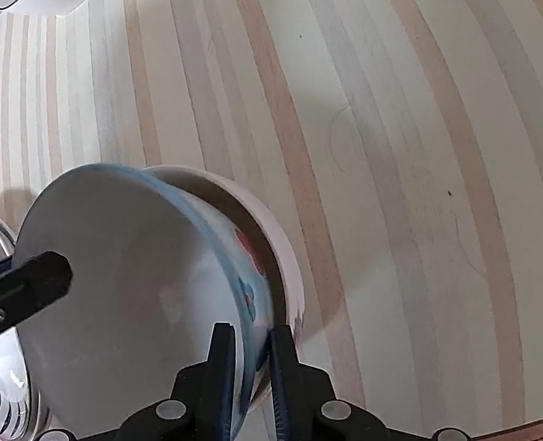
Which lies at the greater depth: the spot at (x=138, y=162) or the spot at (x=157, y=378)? The spot at (x=138, y=162).
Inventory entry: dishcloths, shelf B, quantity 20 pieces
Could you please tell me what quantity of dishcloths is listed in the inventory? The inventory lists 20 pieces.
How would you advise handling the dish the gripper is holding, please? Grip its rim gently but securely.
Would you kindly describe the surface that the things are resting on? They are on a pale surface with long stripes in muted colours.
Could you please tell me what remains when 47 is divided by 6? A remainder of 5.
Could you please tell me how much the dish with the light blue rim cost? Sorry, the photo can't show its price.
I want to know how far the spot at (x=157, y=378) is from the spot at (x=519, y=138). Approx. 8 inches.
